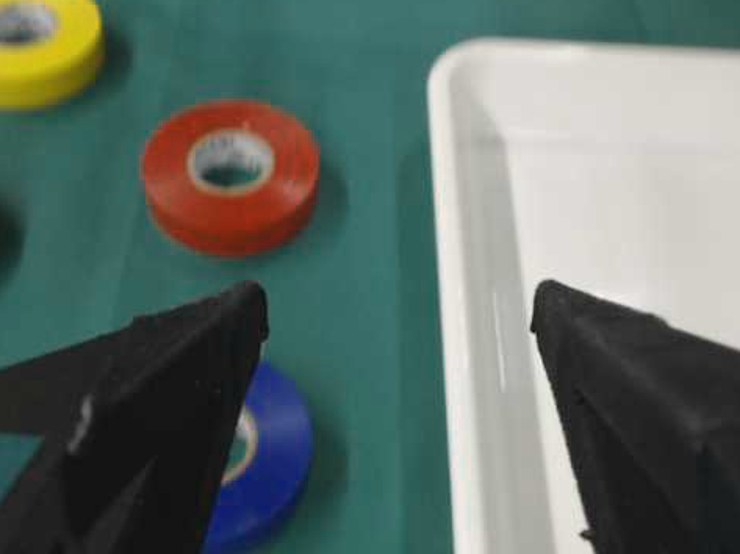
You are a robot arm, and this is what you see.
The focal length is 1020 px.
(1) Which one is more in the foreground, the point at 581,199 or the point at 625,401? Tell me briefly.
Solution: The point at 625,401 sits closer.
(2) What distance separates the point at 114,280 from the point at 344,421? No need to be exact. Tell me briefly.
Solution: Looks like 113 millimeters.
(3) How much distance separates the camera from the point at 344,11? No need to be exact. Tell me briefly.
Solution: Somewhere near 529 millimeters.
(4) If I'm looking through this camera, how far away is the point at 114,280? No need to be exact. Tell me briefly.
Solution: It's about 417 millimeters away.
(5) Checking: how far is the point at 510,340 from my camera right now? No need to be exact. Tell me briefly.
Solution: The point at 510,340 sits about 410 millimeters away.
